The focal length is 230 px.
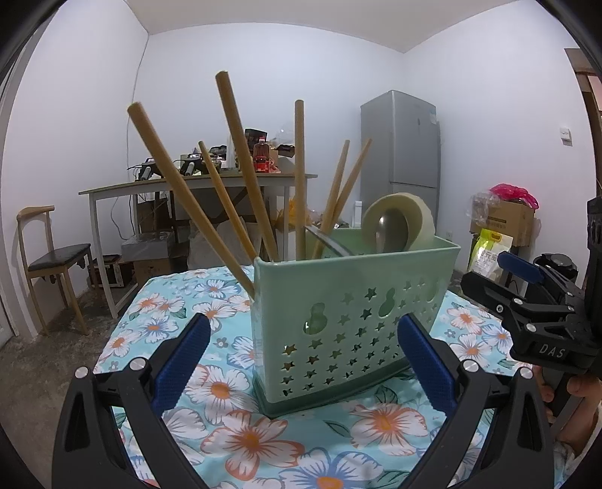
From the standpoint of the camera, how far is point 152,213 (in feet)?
5.055

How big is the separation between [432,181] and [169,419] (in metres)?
2.463

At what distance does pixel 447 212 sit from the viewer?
2.029 m

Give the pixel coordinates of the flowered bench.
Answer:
[233,399]

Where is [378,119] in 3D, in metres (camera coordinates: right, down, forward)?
(0.748, -1.308, 1.880)

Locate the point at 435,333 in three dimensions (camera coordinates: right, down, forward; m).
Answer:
(0.172, 0.100, 0.251)

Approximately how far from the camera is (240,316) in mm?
293

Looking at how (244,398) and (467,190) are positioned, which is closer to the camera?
(244,398)

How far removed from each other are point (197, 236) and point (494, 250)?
6.214 feet

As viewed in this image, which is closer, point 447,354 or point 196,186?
point 447,354

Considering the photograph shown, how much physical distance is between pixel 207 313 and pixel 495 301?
32.1 cm

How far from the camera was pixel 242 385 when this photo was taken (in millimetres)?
187

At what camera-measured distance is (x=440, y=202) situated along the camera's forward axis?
6.917 feet

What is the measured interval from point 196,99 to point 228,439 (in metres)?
2.587

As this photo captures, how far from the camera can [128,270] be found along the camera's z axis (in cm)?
150.6

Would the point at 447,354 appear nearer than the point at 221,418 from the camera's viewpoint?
Yes

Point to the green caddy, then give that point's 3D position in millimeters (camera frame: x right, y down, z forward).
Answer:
[354,320], at (37, 46, 155)

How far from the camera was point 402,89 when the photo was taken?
2190mm

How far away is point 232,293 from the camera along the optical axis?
354 mm
